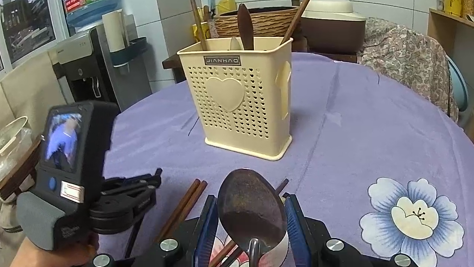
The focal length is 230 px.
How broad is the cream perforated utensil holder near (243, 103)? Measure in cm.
13.8 cm
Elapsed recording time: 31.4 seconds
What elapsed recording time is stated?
31.4 seconds
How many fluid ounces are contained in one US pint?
16 fluid ounces
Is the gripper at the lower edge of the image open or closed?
Closed on an object
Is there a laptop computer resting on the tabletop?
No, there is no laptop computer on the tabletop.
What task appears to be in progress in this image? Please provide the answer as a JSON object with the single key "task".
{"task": "gathering utensils from the table and placing them in the holder"}
